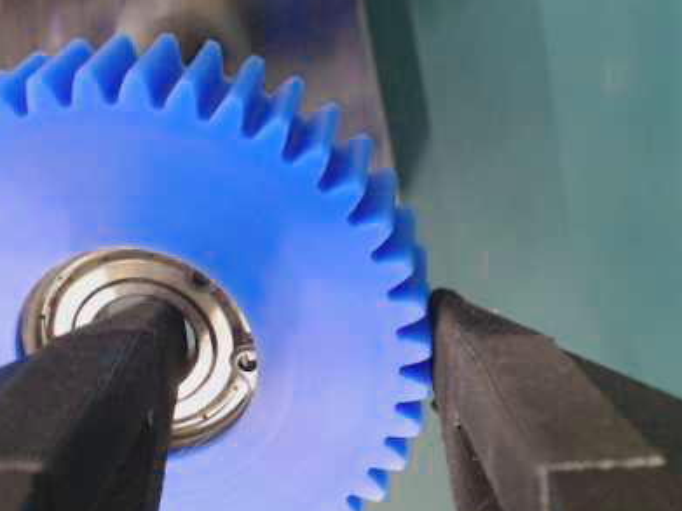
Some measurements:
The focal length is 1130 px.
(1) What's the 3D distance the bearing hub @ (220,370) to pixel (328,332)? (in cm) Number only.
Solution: 1.7
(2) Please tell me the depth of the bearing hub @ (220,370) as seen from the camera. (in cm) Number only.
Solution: 15.7
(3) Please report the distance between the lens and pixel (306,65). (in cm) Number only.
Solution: 23.3
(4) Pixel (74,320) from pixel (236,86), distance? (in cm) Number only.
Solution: 4.0
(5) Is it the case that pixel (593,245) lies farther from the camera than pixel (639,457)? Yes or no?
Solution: yes
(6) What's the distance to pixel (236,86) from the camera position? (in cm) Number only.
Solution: 14.4
